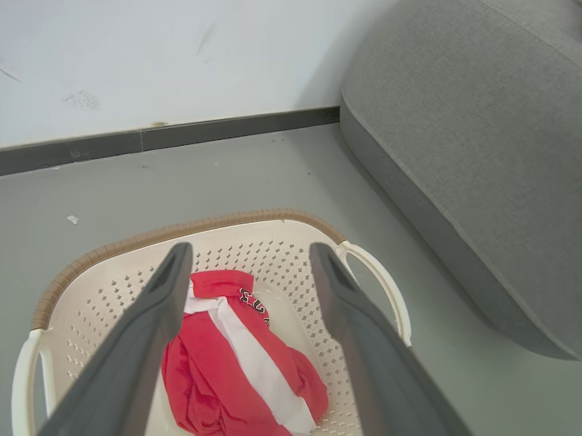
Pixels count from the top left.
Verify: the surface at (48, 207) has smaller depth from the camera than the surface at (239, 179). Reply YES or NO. YES
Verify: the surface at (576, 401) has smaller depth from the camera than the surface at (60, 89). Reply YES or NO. NO
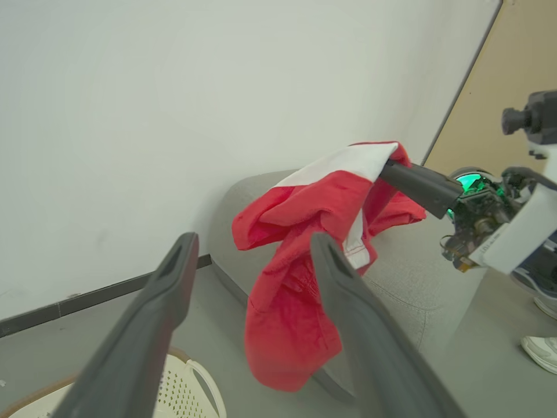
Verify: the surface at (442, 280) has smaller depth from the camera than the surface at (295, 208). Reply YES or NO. NO
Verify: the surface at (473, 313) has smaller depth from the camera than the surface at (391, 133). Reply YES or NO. YES
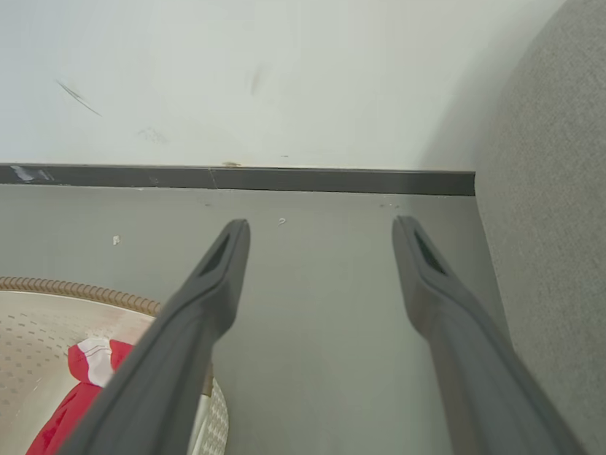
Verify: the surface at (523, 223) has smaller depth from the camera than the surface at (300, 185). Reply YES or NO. YES
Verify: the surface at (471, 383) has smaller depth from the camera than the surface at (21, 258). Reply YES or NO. YES
